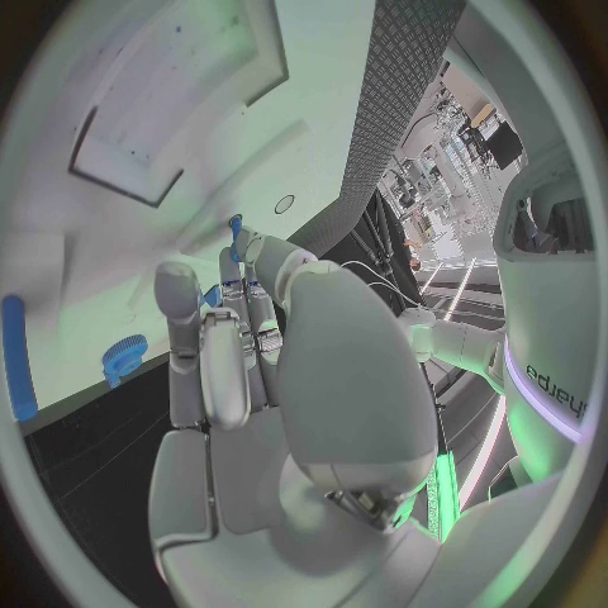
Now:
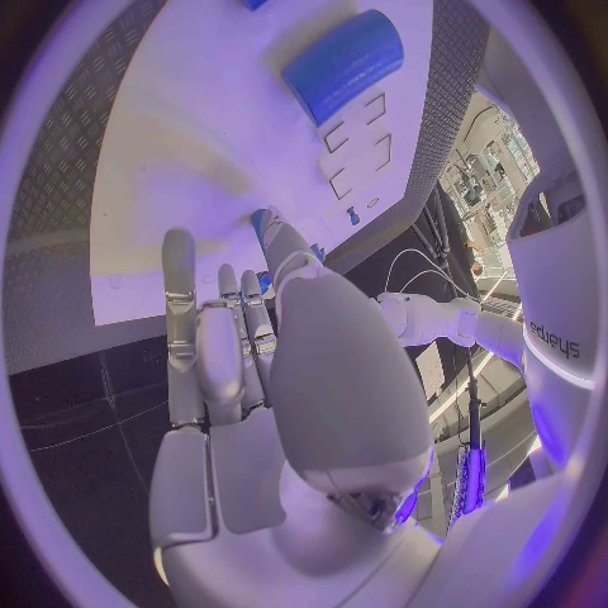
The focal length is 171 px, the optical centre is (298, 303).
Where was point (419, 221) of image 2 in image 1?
[359, 226]
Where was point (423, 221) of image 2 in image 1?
[363, 226]
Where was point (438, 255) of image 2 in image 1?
[381, 261]
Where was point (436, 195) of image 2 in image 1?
[377, 198]
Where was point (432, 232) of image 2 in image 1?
[373, 237]
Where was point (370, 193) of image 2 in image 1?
[277, 186]
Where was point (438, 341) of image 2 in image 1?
hidden
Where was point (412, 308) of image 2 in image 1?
hidden
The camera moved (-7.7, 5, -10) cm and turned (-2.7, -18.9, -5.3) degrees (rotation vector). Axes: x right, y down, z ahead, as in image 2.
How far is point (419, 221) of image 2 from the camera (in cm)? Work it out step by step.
In image 1: (359, 226)
Lens distortion: too large to triangulate
Depth by eye ≈ 65.1 cm
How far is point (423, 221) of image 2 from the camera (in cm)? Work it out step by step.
In image 1: (363, 226)
Lens distortion: too large to triangulate
Depth by eye ≈ 65.2 cm
